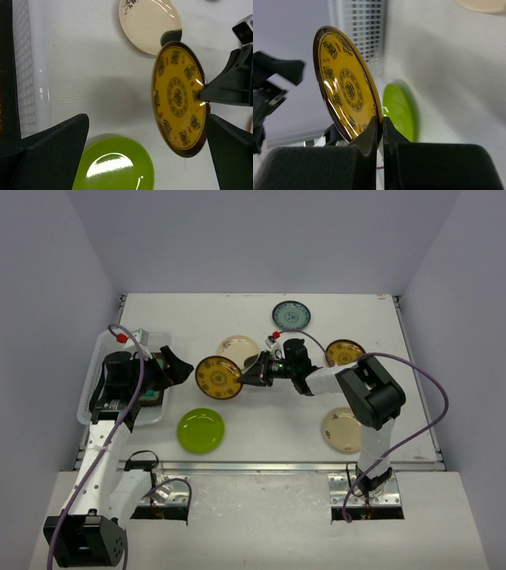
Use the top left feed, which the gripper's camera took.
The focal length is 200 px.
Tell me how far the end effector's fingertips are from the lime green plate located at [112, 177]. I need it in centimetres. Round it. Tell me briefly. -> roughly 22 centimeters
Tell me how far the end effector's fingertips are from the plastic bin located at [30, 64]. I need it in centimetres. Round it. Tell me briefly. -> roughly 15 centimeters
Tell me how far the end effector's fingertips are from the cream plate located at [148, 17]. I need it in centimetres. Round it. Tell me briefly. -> roughly 31 centimeters
